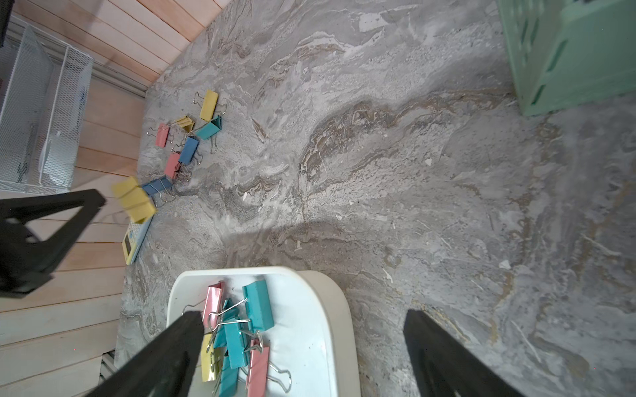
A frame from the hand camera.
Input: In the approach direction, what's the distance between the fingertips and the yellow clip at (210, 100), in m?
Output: 0.385
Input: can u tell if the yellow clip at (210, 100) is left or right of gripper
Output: left
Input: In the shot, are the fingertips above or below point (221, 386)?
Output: above
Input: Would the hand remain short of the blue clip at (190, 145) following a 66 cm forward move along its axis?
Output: no
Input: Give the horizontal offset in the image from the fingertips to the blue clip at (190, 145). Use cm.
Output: left 22.8
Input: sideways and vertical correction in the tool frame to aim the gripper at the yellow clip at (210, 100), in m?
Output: left 0.182 and up 0.052
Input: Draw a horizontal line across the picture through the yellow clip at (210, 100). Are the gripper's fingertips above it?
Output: no
